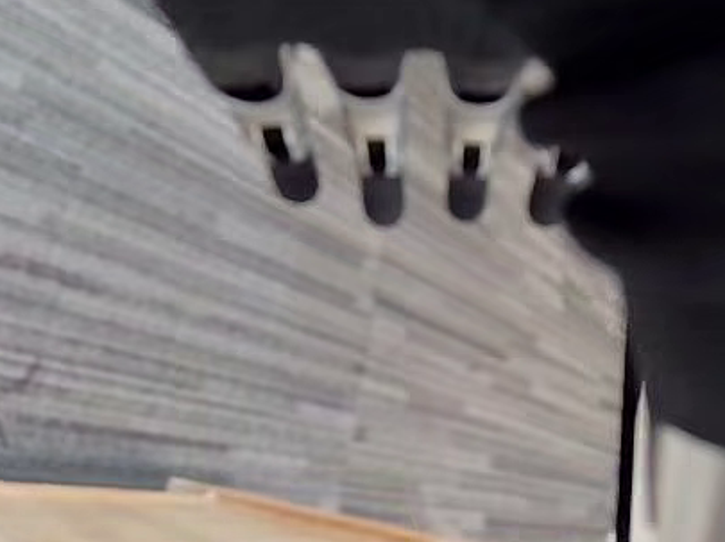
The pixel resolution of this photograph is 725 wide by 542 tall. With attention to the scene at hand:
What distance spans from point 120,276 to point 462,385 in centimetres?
60.1

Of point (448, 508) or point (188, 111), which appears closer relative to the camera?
point (188, 111)

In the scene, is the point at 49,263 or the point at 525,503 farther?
the point at 525,503

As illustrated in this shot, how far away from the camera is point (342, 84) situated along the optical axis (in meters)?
0.134

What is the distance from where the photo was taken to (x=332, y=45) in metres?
0.097

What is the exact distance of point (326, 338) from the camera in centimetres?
76.7

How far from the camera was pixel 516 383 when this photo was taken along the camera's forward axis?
1086mm

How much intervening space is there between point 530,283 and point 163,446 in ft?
2.795

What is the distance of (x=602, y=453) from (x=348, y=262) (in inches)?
38.21

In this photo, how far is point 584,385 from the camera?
4.265 feet

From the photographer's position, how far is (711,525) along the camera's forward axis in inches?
2.58

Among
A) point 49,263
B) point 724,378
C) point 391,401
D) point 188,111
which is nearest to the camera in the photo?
point 724,378

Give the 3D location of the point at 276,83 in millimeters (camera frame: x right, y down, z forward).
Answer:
(-18, -41, 129)

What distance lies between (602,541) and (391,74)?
1495 millimetres

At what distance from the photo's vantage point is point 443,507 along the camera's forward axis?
873mm

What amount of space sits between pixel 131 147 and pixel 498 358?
0.736 metres

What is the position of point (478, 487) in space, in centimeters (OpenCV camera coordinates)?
(21.6, 40.2, 94.8)

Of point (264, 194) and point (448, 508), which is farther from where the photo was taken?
point (448, 508)

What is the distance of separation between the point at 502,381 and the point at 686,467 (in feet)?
3.384

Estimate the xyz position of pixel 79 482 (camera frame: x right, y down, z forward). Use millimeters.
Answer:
(-272, 205, 533)

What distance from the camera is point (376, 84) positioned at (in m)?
0.133

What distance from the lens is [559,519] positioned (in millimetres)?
1133

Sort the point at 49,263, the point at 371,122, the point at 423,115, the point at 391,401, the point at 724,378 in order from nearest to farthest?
the point at 724,378
the point at 371,122
the point at 49,263
the point at 391,401
the point at 423,115
